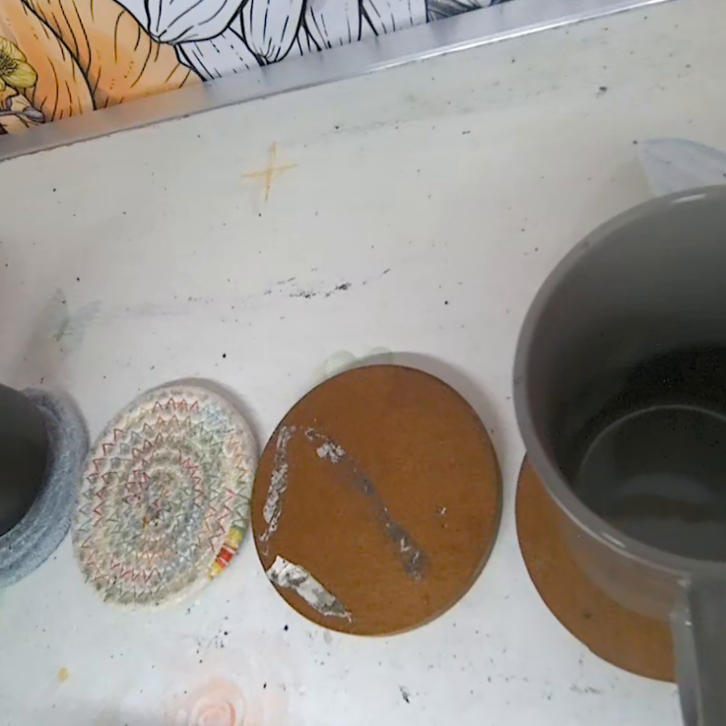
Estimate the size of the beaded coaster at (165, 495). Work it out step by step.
Real size: about 10.4 cm
Edges: (150, 604), (178, 381)
Size in pixels = sqrt((178 - 150)^2 + (604 - 381)^2) = 225 px
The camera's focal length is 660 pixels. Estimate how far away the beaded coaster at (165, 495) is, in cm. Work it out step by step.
Depth = focal length * real size / size in pixels = 660 * 10.4 / 225 = 30.5 cm
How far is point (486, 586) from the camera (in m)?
0.260
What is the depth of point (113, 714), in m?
0.304
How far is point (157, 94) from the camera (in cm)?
45.9
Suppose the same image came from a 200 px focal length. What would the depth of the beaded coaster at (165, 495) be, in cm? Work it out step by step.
Depth = focal length * real size / size in pixels = 200 * 10.4 / 225 = 9.2 cm
